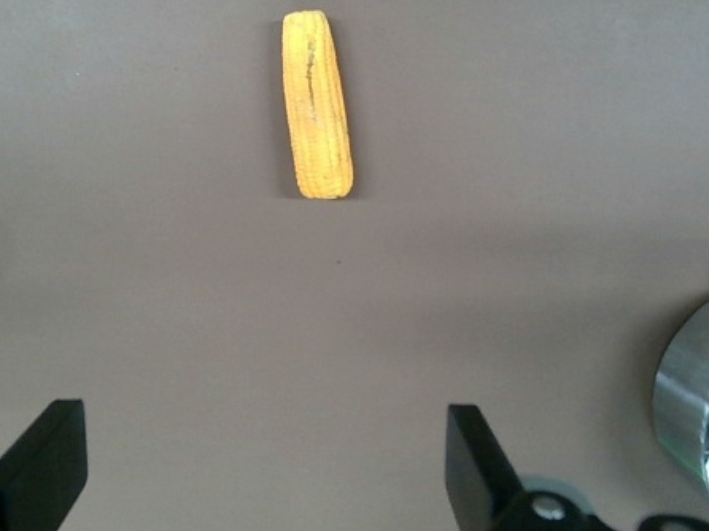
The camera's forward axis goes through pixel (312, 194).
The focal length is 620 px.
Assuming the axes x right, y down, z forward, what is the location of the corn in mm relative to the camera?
(5, -54, 495)

